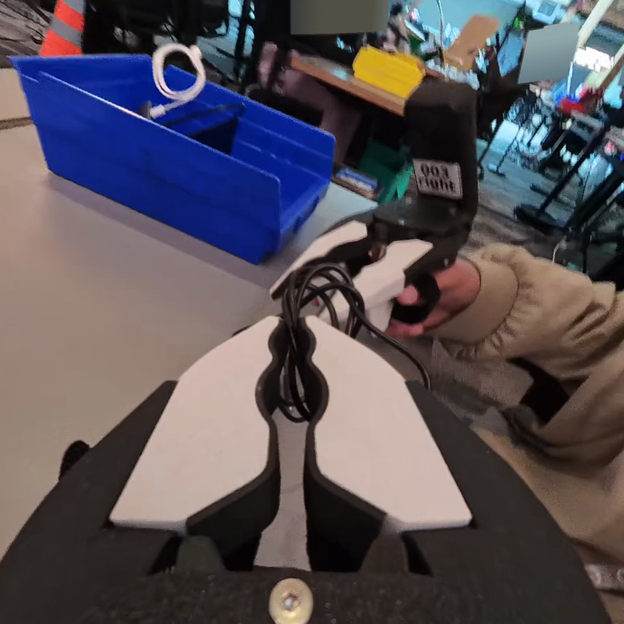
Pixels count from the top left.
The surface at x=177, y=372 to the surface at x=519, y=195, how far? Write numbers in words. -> four thousand six hundred forty-six millimetres
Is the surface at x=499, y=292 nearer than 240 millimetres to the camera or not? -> no
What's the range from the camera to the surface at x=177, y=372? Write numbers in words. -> two hundred sixty-nine millimetres
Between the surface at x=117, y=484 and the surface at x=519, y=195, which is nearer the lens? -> the surface at x=117, y=484
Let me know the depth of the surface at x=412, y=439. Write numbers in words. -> seventy-seven millimetres
